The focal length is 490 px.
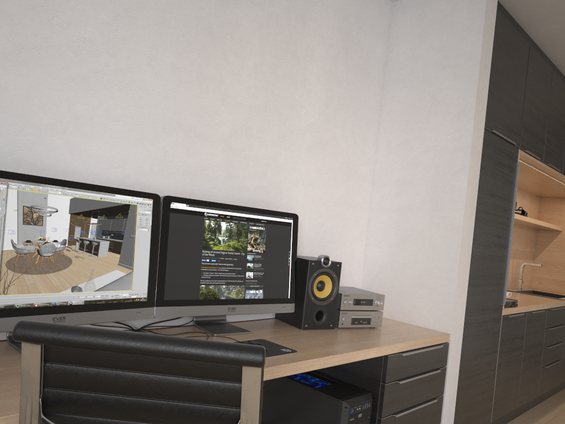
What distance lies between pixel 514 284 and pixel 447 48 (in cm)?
316

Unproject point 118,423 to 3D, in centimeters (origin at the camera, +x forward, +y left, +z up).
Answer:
(98, 33, -42)

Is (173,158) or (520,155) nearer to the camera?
(173,158)

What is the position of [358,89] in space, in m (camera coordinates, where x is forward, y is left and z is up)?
(2.88, -0.45, 0.72)

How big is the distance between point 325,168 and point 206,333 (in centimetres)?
116

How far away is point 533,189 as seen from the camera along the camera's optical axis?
16.1ft

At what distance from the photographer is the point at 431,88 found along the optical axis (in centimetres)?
284

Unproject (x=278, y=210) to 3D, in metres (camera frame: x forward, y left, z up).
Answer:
(2.46, 0.02, 0.01)

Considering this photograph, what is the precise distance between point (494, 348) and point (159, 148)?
2.43 m

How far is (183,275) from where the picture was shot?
1902 millimetres

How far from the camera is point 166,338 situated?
0.89 metres

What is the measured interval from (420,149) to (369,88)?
0.49 meters

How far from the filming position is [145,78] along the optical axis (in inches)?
74.0

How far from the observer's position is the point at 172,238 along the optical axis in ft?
6.17

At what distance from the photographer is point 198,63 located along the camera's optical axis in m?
2.05

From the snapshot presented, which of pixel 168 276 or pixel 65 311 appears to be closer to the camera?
pixel 65 311

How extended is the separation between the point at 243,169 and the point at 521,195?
383cm

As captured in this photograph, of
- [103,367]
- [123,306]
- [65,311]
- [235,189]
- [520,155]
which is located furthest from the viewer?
[520,155]

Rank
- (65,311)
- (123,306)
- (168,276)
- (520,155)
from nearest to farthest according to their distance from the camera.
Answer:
1. (65,311)
2. (123,306)
3. (168,276)
4. (520,155)

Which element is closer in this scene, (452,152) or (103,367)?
(103,367)

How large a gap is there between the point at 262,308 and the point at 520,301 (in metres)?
2.55

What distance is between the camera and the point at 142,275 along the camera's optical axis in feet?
5.81

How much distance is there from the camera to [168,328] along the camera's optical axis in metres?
2.00
